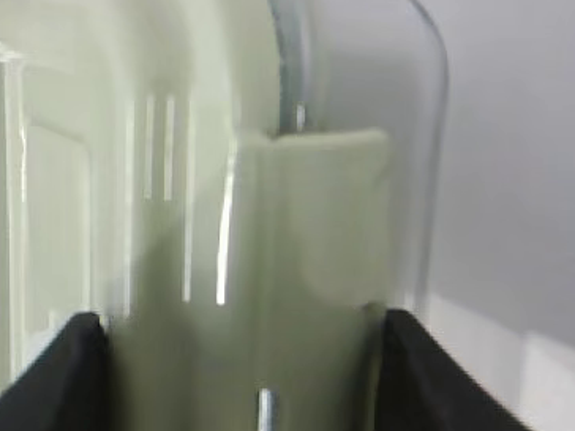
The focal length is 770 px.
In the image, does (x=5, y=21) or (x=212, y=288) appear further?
(x=5, y=21)

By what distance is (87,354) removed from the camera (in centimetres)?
9.9

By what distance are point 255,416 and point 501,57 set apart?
7.1 centimetres

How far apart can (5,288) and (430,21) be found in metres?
0.090

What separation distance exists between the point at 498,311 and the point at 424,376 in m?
0.042

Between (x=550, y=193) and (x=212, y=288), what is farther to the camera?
(x=550, y=193)

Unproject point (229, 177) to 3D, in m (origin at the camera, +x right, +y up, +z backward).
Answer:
(-0.006, 0.004, -0.085)

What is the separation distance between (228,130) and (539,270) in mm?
65

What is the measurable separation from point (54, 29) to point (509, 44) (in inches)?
2.76

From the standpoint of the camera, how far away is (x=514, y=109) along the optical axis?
0.412 feet

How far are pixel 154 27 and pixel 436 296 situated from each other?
0.077 meters

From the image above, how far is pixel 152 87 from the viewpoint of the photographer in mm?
91

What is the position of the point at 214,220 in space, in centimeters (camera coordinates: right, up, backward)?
(-0.8, -0.1, -8.7)

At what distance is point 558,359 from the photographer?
4.93 inches

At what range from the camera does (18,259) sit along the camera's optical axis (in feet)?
0.433

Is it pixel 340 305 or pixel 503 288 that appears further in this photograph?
pixel 503 288

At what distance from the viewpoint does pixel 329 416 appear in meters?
0.098

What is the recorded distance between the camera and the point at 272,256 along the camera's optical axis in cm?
8.7

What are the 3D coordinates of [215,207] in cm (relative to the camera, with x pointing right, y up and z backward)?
(-0.8, 0.1, -8.7)

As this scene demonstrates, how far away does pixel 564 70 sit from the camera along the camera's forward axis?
4.65 inches

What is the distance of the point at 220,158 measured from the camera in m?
0.085
